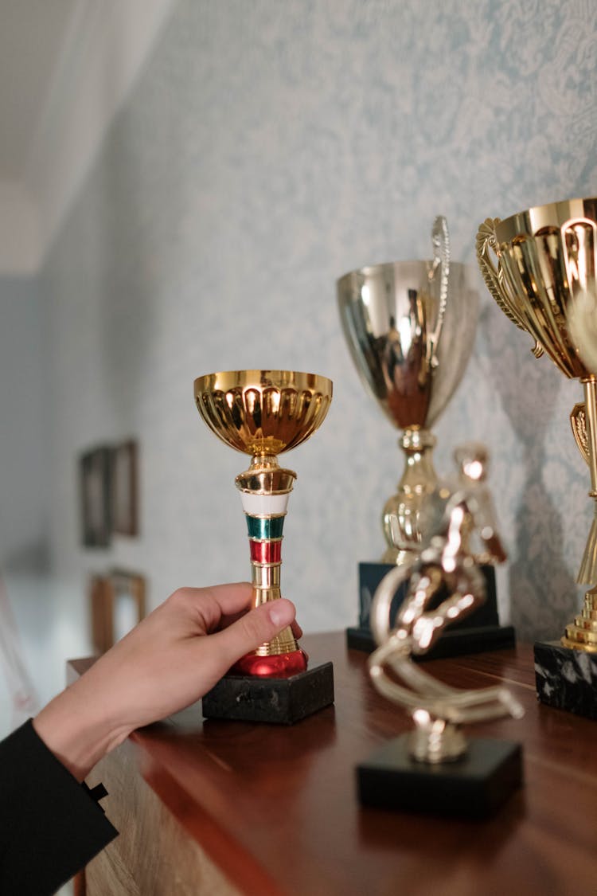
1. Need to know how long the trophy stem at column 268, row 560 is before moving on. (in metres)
0.133 m
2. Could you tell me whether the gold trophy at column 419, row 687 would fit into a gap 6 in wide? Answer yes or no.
Yes
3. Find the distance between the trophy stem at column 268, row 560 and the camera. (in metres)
0.737 m
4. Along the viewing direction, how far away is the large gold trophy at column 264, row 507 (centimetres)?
73.6 cm
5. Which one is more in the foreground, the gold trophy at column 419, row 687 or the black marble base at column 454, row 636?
The gold trophy
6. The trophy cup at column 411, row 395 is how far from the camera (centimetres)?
91.2 cm
